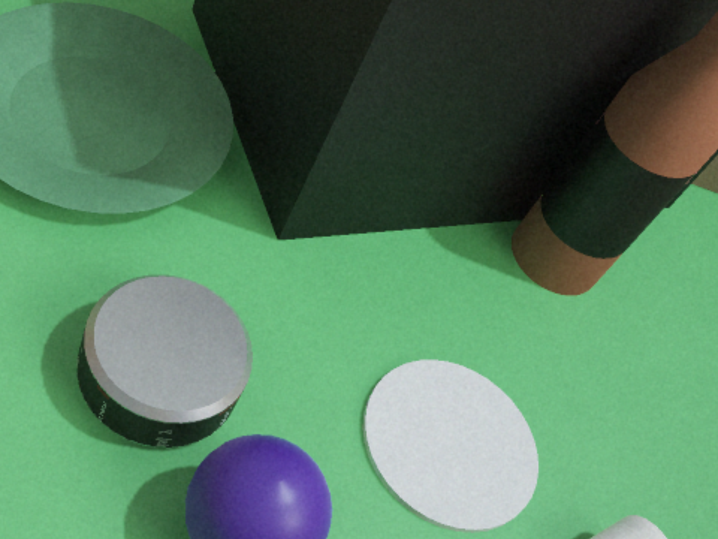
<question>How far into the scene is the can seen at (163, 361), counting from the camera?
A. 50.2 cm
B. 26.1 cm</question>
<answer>A. 50.2 cm</answer>
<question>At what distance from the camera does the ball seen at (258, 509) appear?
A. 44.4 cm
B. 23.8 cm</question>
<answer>A. 44.4 cm</answer>
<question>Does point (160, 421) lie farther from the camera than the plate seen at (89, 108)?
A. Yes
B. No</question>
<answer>B. No</answer>
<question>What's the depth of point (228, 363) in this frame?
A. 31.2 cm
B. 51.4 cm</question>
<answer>B. 51.4 cm</answer>
